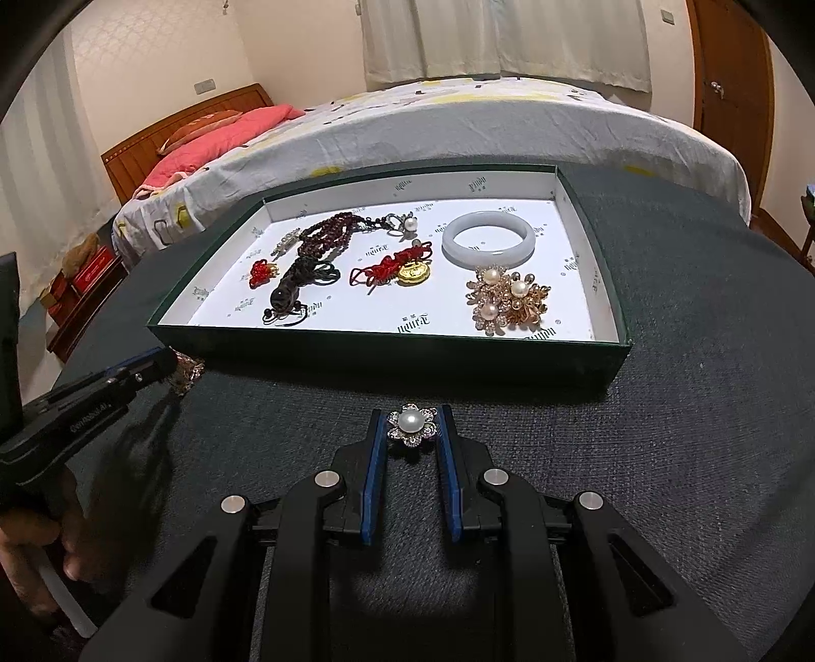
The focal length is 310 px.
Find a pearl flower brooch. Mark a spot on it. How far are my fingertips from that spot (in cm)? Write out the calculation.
Where the fingertips would meet: pixel (414, 427), depth ≈ 12.9 cm
Pearl flower brooch: pixel (411, 426), depth ≈ 12.2 cm
Forward = object depth - fingertip depth = 12.2 - 12.9 = -0.7 cm
Right of the fingertips ≈ -0.1 cm
Down from the fingertips ≈ -0.2 cm
Total distance = √(forward² + right² + down²) = √((-0.7)² + (-0.1)² + (-0.2)²) = 0.7 cm
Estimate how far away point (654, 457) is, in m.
0.099
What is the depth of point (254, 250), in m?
0.295
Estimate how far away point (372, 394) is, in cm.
15.3
